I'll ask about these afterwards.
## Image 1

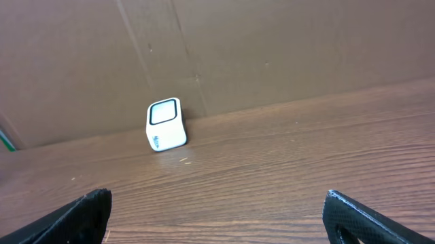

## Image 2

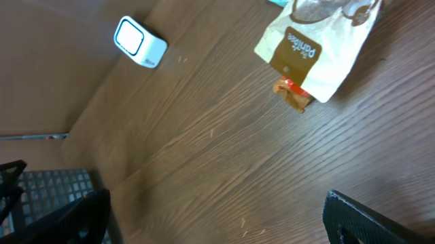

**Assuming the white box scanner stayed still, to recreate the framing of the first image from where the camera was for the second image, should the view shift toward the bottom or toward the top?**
toward the top

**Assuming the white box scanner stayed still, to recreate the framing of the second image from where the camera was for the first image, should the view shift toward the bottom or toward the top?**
toward the bottom

